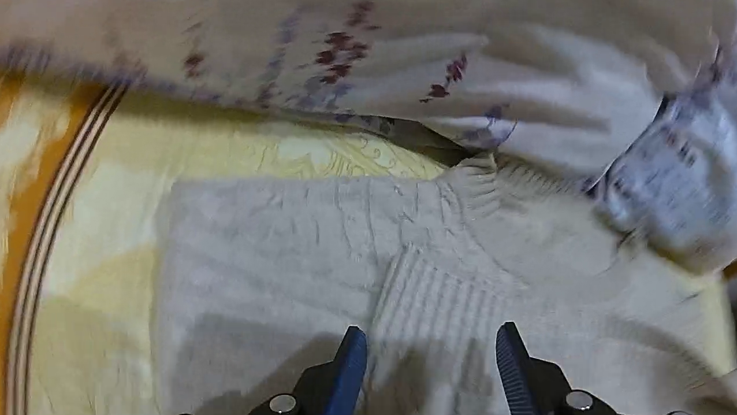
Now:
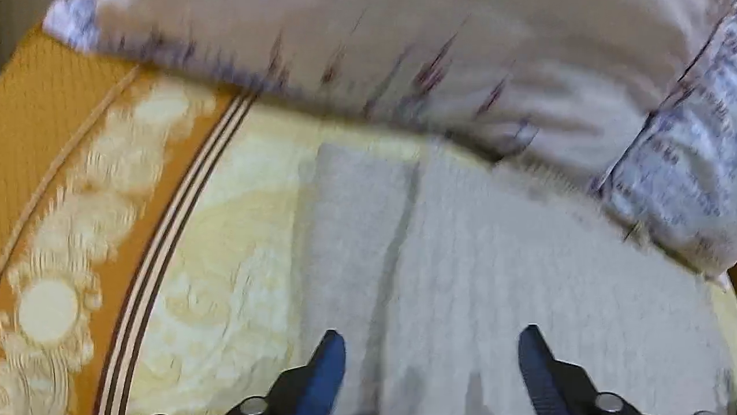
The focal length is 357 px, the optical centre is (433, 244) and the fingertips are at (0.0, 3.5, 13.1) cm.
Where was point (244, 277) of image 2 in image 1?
[100, 398]
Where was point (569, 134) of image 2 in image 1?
[560, 127]
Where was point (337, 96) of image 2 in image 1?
[214, 86]
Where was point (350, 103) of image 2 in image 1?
[236, 95]
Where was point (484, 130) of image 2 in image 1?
[437, 123]
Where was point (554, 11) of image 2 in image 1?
out of view
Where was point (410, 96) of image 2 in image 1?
[319, 80]
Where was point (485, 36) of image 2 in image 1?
out of view
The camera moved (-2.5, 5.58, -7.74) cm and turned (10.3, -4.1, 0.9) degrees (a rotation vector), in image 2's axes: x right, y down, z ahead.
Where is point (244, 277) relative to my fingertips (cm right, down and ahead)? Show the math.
Same point in image 1: (100, 398)
Lens distortion: too large to triangulate
Depth ≈ 15.0 cm
Right of the camera ≈ -8.9 cm
Down from the camera ≈ 1.5 cm
Offset = (right, down, depth) - fingertips = (-8.9, 1.5, 15.0) - (0.0, 3.5, 13.1) = (-8.9, -2.0, 1.9) cm
Is that point where the fingertips would close? no
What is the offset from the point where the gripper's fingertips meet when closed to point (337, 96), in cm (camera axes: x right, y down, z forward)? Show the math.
Same point in image 1: (214, 86)
Lens distortion: too large to triangulate
Depth ≈ 22.3 cm
Right of the camera ≈ -6.6 cm
Down from the camera ≈ -10.1 cm
Offset = (right, down, depth) - fingertips = (-6.6, -10.1, 22.3) - (0.0, 3.5, 13.1) = (-6.6, -13.6, 9.2) cm
Is that point where the fingertips would close? no
